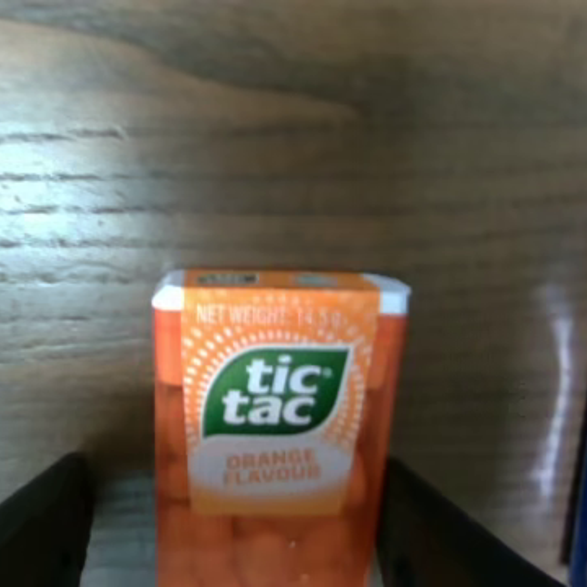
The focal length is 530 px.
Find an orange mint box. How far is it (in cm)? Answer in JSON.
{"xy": [278, 341], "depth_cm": 7.2}
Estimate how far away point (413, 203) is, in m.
0.091
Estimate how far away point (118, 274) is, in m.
0.090
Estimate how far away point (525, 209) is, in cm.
9.3
